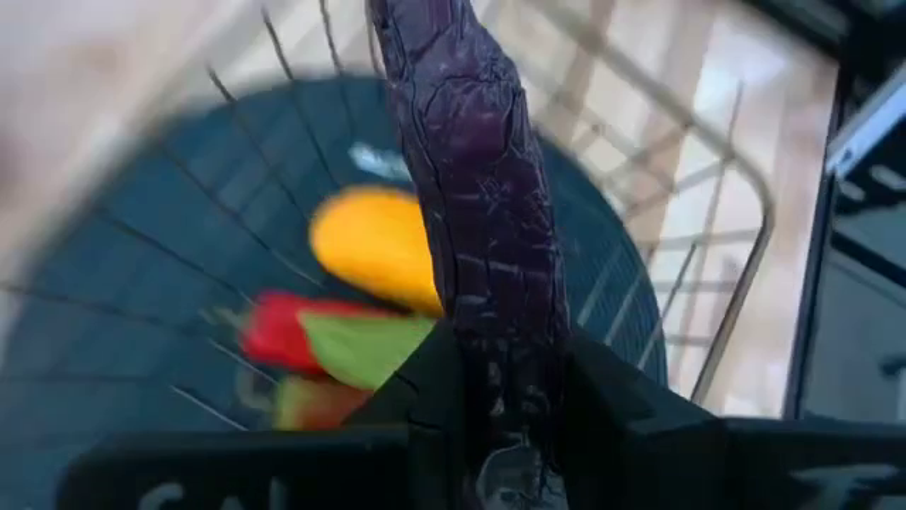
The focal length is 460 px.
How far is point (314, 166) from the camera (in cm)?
28.4
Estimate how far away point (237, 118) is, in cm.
27.7
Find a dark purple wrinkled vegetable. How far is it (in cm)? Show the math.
Location: (457, 94)
Opposite edges: (426, 229), (548, 197)
Span in the image = sqrt((548 - 426)**2 + (229 - 197)**2) = 126 px
True span ~ 2.3 cm
Depth = focal length * true span / span in the image = 460 * 2.3 / 126 = 8.4 cm
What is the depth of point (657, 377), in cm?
32.1
